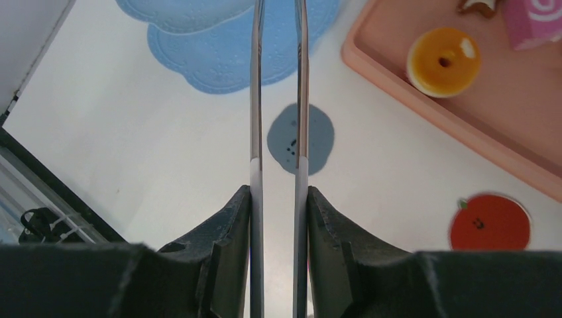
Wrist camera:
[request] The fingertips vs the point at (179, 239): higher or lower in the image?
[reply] In the image, the fingertips appear higher than the point at (179, 239).
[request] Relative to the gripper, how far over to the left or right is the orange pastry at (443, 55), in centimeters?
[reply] From here, 16.2 centimeters to the right.
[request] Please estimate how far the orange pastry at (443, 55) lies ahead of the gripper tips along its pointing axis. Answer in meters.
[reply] Something like 0.177 meters.
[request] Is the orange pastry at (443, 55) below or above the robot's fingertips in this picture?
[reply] The orange pastry at (443, 55) appears above the robot's fingertips in the picture.
